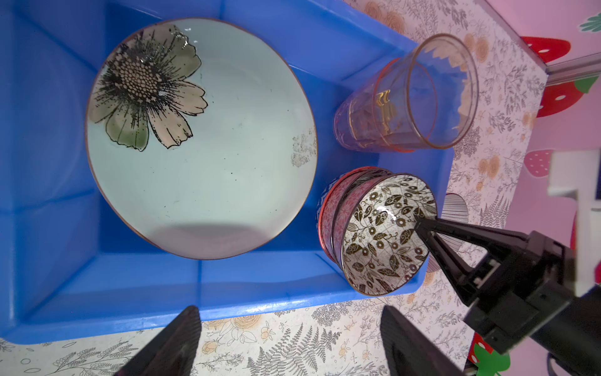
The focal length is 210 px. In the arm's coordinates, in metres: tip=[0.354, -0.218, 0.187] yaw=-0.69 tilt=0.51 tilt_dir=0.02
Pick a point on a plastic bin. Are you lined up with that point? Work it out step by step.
Plastic bin: pixel (86, 281)
Spot straight below the gripper: (237, 230)
Offset right in the image ≈ -0.119 m
Offset up in the image ≈ -0.021 m
Image right, in the arm's axes = (cos(yaw), sin(yaw)) = (cos(-0.69), sin(-0.69)) = (0.771, -0.637)
Image up, in the arm's axes = (-sin(yaw), cos(yaw)) = (0.637, 0.771)
Move = offset right · image right + offset up · image up = -0.119 · (0.771, -0.637) + (-0.021) · (0.637, 0.771) = (-0.105, 0.060) m
Target = tip + move = (0.354, -0.218) + (-0.105, 0.060) = (0.249, -0.158) m
Length of the move = √((-0.105)² + 0.060²) = 0.121 m
Lined up (within 0.02 m)? 0.121 ≥ 0.02, so no
